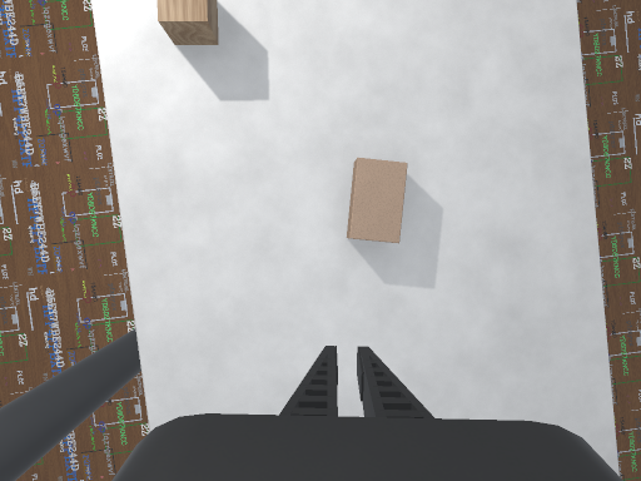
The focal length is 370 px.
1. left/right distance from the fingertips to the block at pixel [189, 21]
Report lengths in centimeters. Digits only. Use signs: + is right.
-13.5
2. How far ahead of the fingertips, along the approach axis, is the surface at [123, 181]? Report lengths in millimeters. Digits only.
222
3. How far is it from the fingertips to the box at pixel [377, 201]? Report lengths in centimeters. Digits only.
21.9
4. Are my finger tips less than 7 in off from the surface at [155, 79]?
no
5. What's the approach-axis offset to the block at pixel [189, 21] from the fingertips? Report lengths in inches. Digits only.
8.2
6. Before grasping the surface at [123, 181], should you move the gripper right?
no
